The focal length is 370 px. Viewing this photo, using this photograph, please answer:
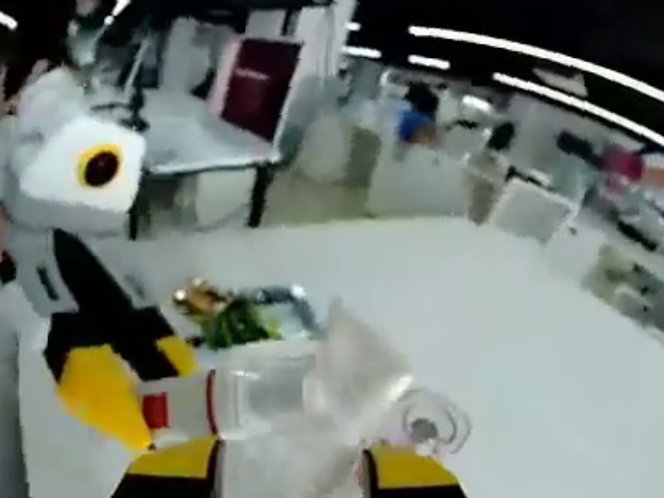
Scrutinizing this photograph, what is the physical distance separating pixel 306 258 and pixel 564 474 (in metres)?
0.523

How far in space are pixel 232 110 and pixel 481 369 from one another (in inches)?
29.08

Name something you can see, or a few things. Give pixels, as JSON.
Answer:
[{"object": "clear bottle", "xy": [301, 398]}]

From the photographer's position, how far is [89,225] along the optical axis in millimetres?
182

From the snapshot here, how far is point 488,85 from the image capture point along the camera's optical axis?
12.521 ft

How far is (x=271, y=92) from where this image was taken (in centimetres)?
70.7

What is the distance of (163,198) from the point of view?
7.123 feet

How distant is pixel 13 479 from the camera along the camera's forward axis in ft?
0.596

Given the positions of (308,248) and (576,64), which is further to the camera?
(576,64)

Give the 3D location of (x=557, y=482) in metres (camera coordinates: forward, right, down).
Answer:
(0.298, 0.258, 0.249)

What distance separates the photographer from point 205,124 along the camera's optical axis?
2.929 feet

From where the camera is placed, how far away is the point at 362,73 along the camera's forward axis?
409.2 cm

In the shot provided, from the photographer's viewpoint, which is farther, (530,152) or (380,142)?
(530,152)

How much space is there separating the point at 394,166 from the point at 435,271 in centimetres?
241.8

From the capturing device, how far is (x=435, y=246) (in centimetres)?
87.6

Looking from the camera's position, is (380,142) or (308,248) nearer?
(308,248)

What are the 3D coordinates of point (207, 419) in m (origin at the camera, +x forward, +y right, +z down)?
(0.122, -0.045, 0.062)

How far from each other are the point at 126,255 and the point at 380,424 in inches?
19.78
